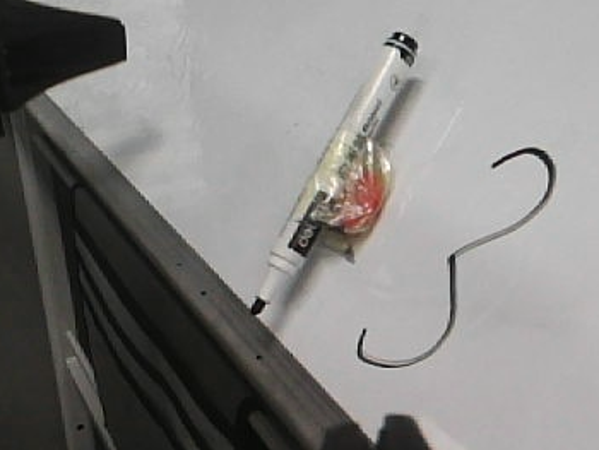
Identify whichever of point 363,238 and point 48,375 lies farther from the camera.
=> Between point 363,238 and point 48,375, the one lying at greater depth is point 48,375.
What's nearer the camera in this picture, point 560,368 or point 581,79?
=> Comparing point 560,368 with point 581,79, the nearer to the camera is point 560,368.
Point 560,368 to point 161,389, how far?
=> Point 560,368 and point 161,389 are 29.9 cm apart.
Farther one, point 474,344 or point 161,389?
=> Between point 474,344 and point 161,389, the one lying at greater depth is point 161,389.
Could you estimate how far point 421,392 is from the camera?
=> The picture puts point 421,392 at a depth of 28.9 cm.
